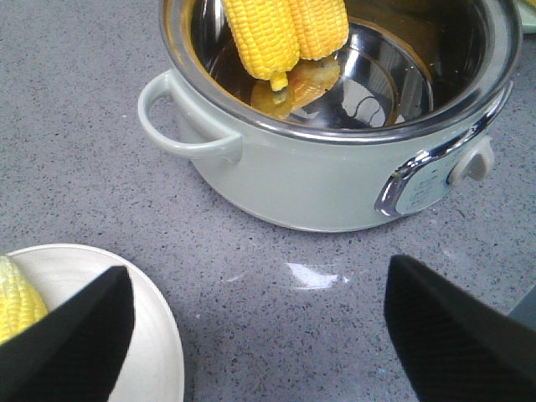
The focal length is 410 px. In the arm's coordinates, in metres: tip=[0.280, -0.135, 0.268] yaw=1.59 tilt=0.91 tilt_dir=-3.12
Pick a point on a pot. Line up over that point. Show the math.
Pot: at (367, 155)
Where the gripper would land: (254, 370)
Gap right in the picture ≈ 0.061 m
Gap up in the picture ≈ 0.097 m
Picture right, in the arm's axes = (cos(yaw), sin(yaw)) = (cos(1.59), sin(1.59)) = (-0.019, 1.000)
Picture up, in the arm's axes = (-sin(yaw), cos(yaw)) = (-1.000, -0.019)
Move = gap right × picture right + gap up × picture up = 0.061 × (-0.019, 1.000) + 0.097 × (-1.000, -0.019) = (-0.098, 0.059) m
Target = tip + move = (0.280, -0.135) + (-0.098, 0.059) = (0.182, -0.076) m
Distance to move = √((-0.098)² + 0.059²) = 0.114 m
Already lined up (within 0.02 m)? 0.114 ≥ 0.02, so no
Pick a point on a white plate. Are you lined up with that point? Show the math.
White plate: at (59, 270)
Where the gripper would land: (254, 370)
Gap right in the picture ≈ -0.145 m
Gap up in the picture ≈ 0.066 m
Picture right, in the arm's axes = (cos(yaw), sin(yaw)) = (cos(1.59), sin(1.59)) = (-0.019, 1.000)
Picture up, in the arm's axes = (-sin(yaw), cos(yaw)) = (-1.000, -0.019)
Move = gap right × picture right + gap up × picture up = -0.145 × (-0.019, 1.000) + 0.066 × (-1.000, -0.019) = (-0.063, -0.146) m
Target = tip + move = (0.280, -0.135) + (-0.063, -0.146) = (0.217, -0.281) m
Distance to move = √((-0.063)² + (-0.146)²) = 0.159 m
Lined up (within 0.02 m)? 0.159 ≥ 0.02, so no
